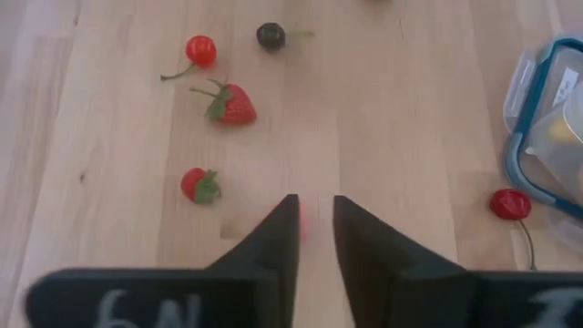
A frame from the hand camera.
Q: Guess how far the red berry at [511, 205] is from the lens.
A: About 23.2 cm.
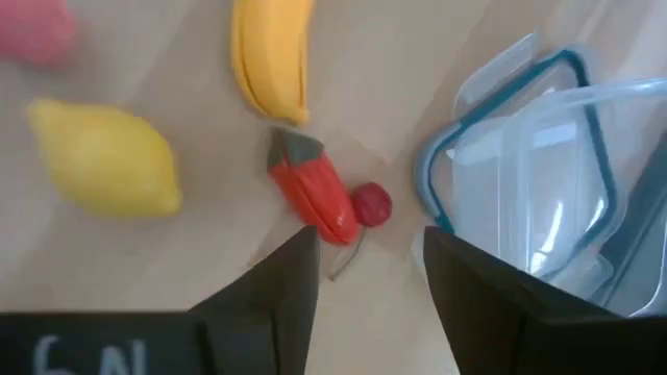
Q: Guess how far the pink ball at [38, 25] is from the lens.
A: About 12.3 cm.
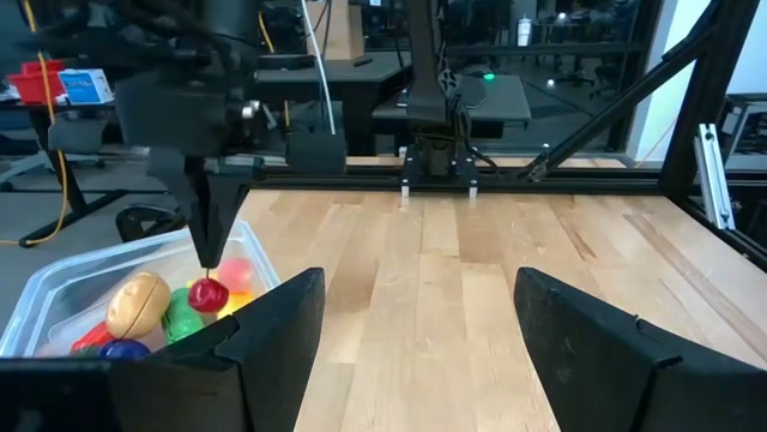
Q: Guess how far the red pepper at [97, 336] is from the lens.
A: About 29.2 cm.
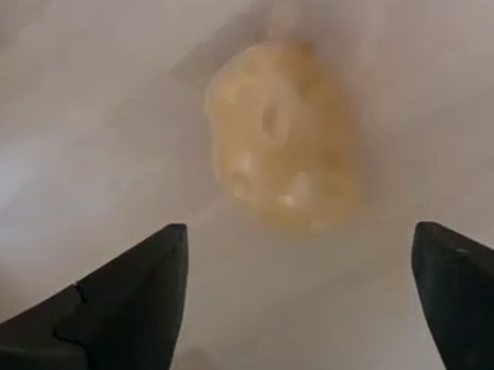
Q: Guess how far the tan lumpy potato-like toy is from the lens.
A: About 13.2 cm.
